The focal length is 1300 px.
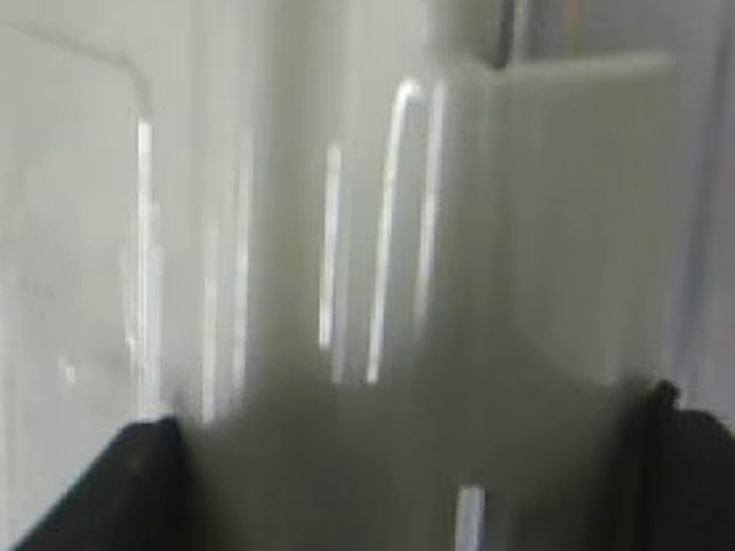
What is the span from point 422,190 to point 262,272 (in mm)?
17

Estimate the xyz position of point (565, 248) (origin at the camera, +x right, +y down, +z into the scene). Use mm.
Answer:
(15, -2, 98)

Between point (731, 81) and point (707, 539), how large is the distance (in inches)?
2.78

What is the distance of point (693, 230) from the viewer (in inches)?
6.15

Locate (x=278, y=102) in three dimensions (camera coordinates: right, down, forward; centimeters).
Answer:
(-0.7, -1.4, 10.6)

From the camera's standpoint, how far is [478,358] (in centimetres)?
10.0

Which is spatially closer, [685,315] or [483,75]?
[483,75]

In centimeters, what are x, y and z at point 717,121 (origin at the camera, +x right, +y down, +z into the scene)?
(4.1, -1.8, 15.1)

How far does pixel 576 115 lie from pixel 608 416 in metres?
0.026

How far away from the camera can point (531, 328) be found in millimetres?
100

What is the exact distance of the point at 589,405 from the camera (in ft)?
0.344

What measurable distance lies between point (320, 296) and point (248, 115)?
1.6 centimetres

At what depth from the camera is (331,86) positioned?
4.08 inches

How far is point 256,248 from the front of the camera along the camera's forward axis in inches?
4.25

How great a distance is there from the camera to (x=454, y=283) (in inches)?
3.87

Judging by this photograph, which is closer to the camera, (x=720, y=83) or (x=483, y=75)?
(x=483, y=75)

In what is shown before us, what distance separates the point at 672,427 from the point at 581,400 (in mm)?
11

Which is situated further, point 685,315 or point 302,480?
point 685,315

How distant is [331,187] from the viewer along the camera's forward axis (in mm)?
105

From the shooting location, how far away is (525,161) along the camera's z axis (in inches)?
3.74
